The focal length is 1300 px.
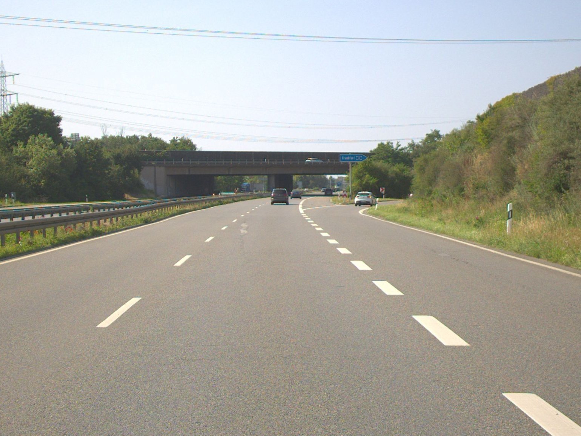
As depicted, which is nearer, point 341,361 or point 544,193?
point 341,361

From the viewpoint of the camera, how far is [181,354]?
39.1 ft

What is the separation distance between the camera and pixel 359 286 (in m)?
20.3

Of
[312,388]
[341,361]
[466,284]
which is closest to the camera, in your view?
[312,388]

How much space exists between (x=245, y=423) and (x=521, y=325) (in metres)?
6.97

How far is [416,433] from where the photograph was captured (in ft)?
26.6

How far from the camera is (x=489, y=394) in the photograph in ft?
31.8

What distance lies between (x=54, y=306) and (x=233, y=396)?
739 cm

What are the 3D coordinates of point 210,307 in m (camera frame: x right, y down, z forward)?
(-1.03, 1.14, 16.67)

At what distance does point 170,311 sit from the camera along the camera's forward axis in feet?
52.6

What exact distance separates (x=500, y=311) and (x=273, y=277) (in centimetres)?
679

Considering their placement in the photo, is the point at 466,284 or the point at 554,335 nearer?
the point at 554,335

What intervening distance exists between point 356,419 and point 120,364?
123 inches

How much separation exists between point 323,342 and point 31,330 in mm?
3132

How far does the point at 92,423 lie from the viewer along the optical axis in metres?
8.27

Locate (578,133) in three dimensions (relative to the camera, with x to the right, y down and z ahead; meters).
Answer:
(9.93, -2.89, 44.86)

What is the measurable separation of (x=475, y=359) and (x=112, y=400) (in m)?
3.98

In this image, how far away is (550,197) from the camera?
47.7 metres

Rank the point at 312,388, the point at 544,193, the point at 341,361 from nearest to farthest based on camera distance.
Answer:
the point at 312,388 → the point at 341,361 → the point at 544,193

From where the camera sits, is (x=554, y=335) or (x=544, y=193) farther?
(x=544, y=193)

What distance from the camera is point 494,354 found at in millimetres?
12158

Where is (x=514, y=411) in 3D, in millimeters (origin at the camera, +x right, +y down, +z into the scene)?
(1556, 1334, 9035)

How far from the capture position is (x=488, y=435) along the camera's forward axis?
8119 mm
